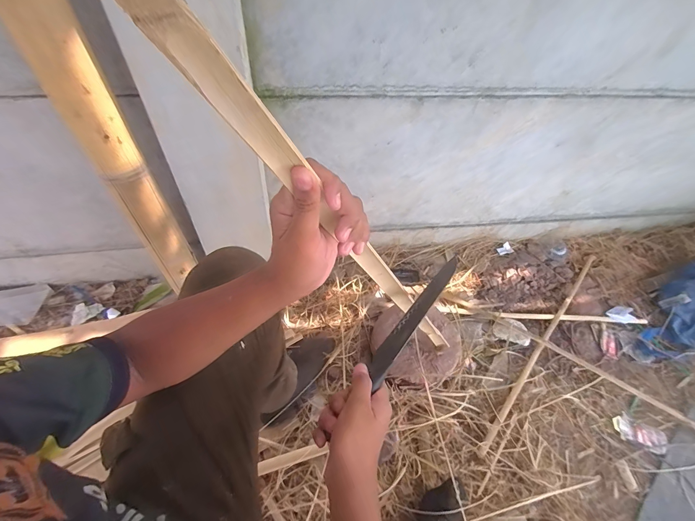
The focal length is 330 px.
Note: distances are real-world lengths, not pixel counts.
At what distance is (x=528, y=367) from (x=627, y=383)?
26.1 cm

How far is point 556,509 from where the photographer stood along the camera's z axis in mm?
674

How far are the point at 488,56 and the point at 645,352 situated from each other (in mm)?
907

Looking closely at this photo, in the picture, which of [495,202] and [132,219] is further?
[495,202]

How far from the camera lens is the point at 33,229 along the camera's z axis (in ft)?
2.569

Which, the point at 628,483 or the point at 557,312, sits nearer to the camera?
the point at 628,483

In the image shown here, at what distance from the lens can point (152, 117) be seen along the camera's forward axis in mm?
610

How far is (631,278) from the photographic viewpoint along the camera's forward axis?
1.076 metres

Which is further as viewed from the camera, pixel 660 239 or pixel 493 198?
pixel 660 239

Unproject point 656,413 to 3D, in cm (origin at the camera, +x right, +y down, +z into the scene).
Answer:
(77.1, 38.3, 81.8)

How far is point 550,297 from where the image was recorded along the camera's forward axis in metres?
1.044

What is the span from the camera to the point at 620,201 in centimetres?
104.6

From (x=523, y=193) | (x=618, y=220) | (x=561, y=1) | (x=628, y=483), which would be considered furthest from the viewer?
(x=618, y=220)

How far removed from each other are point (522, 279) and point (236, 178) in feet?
2.992

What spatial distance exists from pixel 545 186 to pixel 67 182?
1.192 m

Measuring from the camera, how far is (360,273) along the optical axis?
102.9cm

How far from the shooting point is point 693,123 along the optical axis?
830mm

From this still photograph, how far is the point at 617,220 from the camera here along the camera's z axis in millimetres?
1114

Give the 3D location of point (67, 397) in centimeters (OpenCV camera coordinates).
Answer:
(-23.5, 11.5, 27.5)

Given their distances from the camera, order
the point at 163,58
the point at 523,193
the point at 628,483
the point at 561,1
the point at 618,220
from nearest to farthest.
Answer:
the point at 163,58 < the point at 561,1 < the point at 628,483 < the point at 523,193 < the point at 618,220

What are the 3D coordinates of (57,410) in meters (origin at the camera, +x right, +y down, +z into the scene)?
(-0.235, 0.121, 0.266)

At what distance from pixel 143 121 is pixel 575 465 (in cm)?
117.4

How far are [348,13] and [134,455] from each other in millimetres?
706
